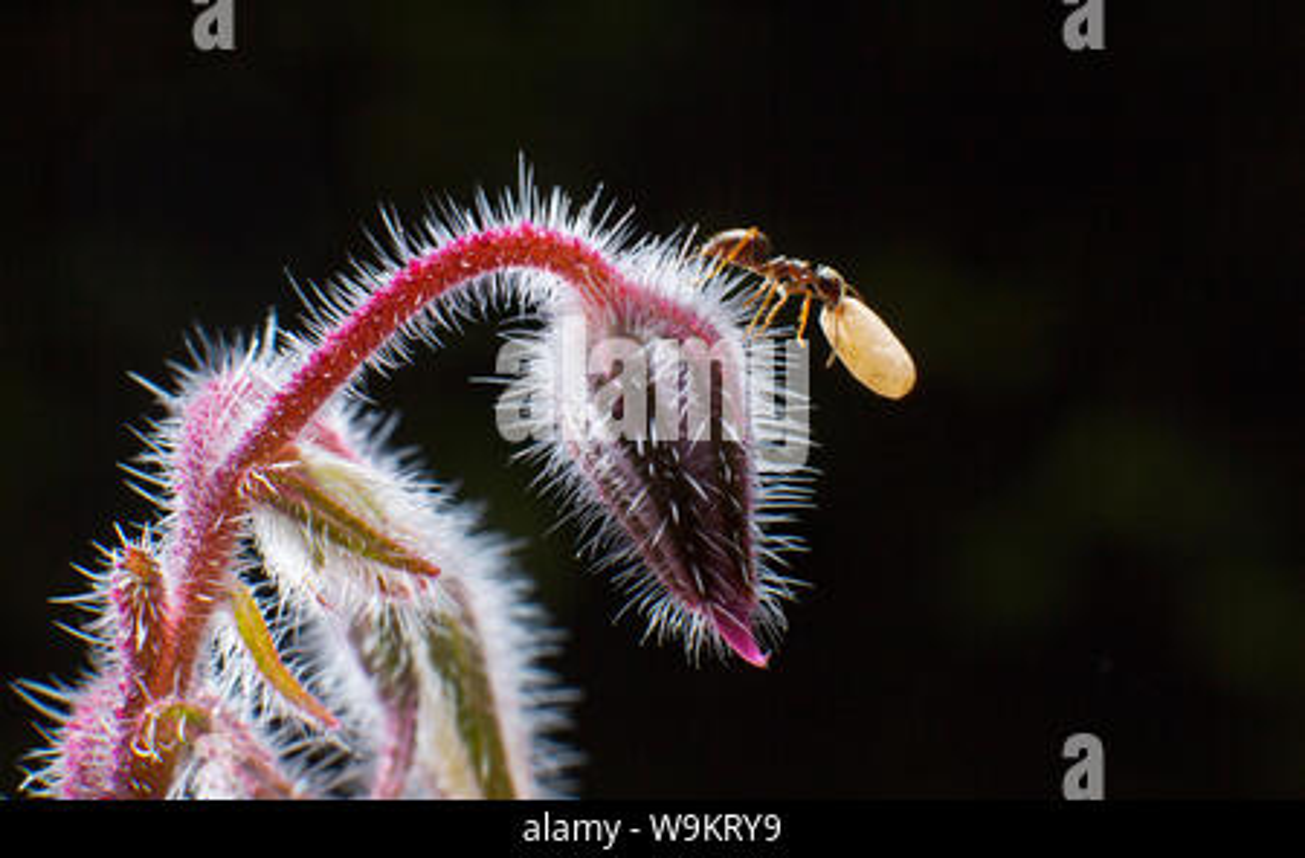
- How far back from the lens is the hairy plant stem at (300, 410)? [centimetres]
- 5.9 cm
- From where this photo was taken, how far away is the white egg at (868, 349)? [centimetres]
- 6.5 cm
